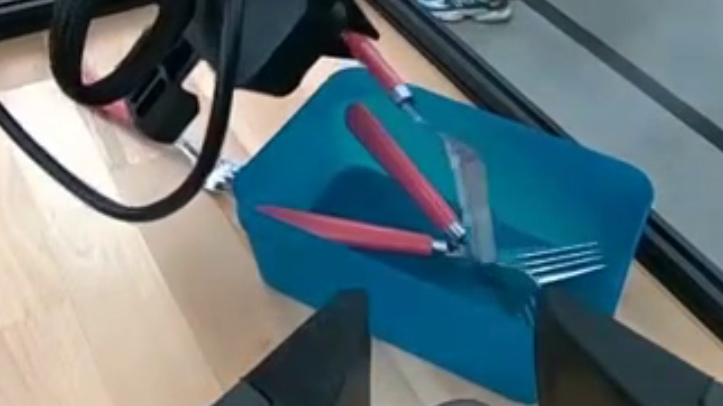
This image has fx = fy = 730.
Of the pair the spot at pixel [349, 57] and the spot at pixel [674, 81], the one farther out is the spot at pixel [674, 81].
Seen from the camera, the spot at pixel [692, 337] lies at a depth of 38.6cm.
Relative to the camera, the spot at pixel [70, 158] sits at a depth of 45.4cm.
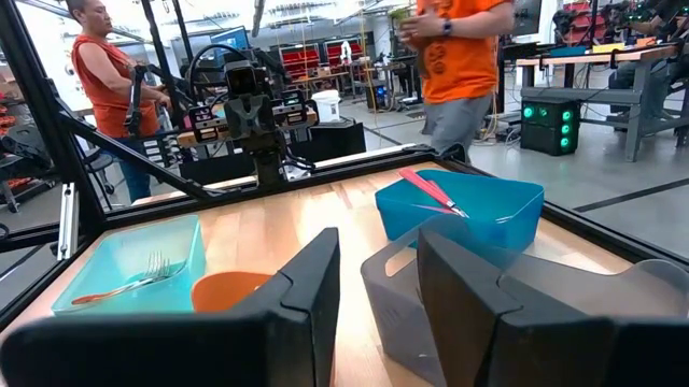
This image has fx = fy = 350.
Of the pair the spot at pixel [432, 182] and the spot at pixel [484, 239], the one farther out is the spot at pixel [432, 182].
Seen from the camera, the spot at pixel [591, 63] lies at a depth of 301.2cm.
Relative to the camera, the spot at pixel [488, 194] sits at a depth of 48.3cm.
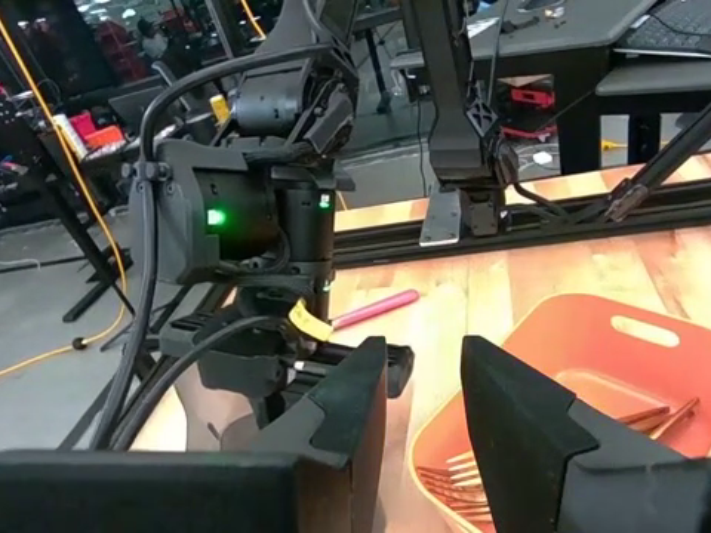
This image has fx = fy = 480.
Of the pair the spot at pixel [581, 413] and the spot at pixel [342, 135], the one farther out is the spot at pixel [342, 135].
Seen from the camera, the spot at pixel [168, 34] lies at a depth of 354.2cm.
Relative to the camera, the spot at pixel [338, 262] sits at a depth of 65.7cm.
